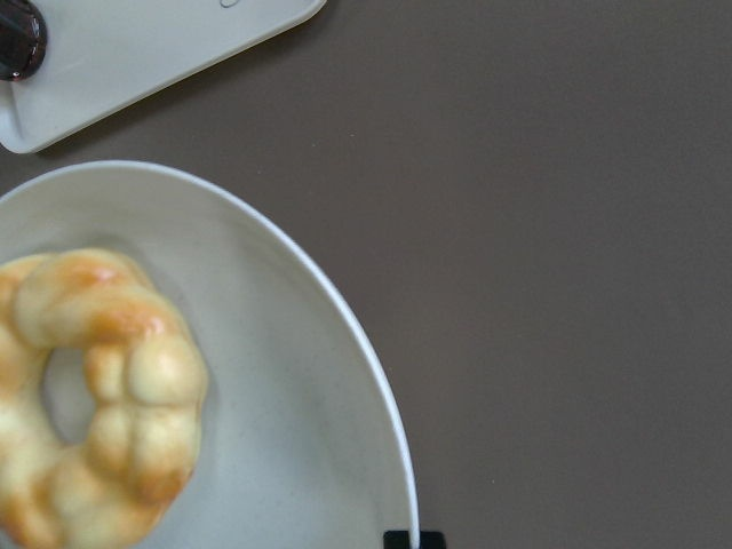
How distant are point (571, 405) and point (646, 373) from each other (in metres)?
0.04

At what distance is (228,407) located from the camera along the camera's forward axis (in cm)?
19.8

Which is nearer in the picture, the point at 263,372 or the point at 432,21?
the point at 263,372

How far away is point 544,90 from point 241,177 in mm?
194

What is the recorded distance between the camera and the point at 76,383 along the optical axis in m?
0.19

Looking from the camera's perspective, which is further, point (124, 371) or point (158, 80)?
point (158, 80)

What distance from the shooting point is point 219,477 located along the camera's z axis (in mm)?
200

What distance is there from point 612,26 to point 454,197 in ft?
0.38

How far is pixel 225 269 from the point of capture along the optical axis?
0.636ft

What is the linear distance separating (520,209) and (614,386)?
0.10 m

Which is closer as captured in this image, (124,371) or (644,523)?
(124,371)

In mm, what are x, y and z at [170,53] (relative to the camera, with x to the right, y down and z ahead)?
(-136, -152, 365)

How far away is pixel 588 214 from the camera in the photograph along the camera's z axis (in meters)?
0.28

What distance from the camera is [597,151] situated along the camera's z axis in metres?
0.28

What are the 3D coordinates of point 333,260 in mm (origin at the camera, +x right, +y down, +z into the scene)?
(-21, -8, 330)

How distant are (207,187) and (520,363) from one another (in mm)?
194

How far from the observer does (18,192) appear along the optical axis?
0.657ft

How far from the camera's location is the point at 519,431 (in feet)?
0.97

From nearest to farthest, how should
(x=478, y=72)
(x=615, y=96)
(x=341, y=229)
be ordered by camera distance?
(x=615, y=96)
(x=478, y=72)
(x=341, y=229)

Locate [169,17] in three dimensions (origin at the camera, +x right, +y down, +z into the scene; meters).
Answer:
(-0.136, -0.176, 0.364)

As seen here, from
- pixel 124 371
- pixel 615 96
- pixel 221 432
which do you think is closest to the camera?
pixel 124 371

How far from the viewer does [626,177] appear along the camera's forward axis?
27.2 cm

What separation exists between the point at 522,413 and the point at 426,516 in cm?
8.7
